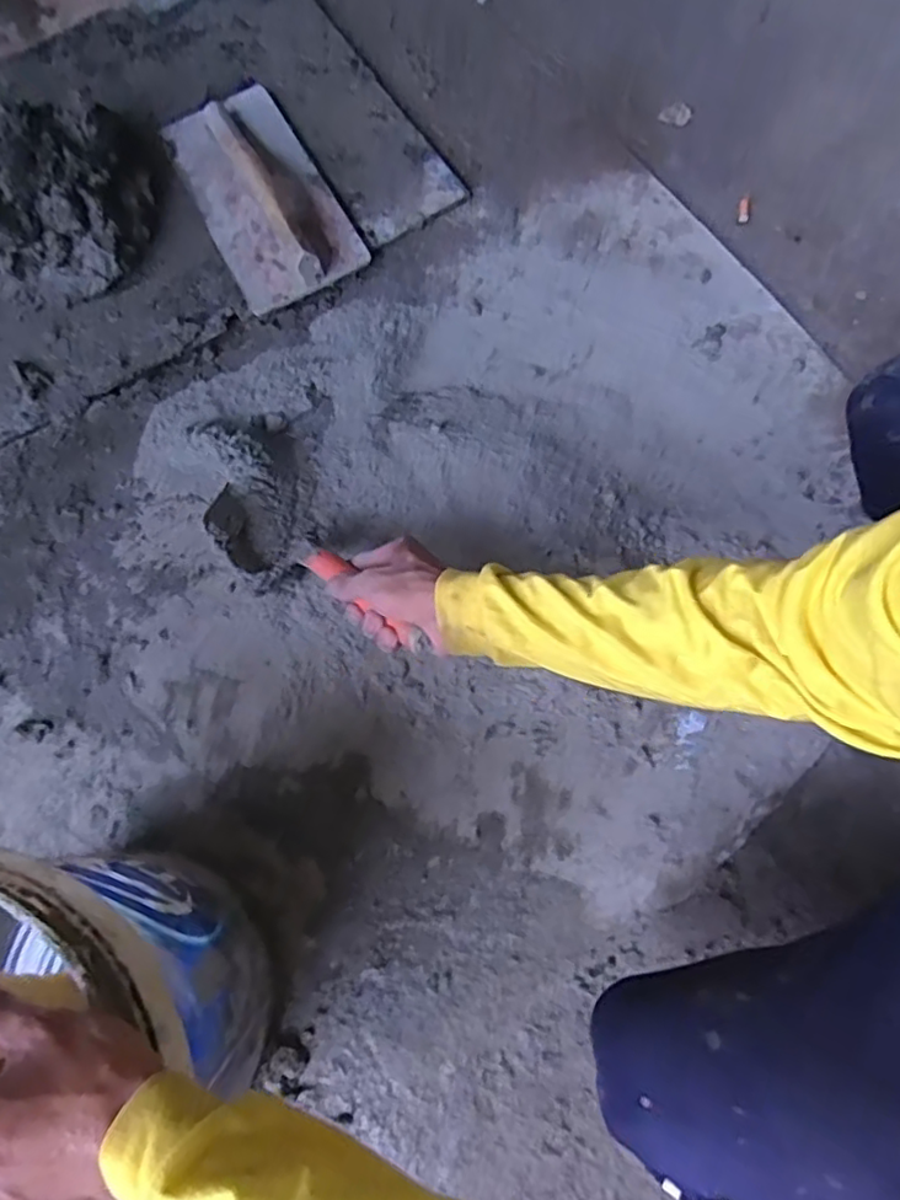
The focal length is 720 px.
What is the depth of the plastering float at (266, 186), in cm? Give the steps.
Endpoints: (208, 101), (311, 295)
Physical size: about 25.7 cm
Size in pixels = sqrt((311 - 208)^2 + (295 - 101)^2) = 220 px
Depth = focal length * physical size / size in pixels = 720 * 25.7 / 220 = 84.1 cm
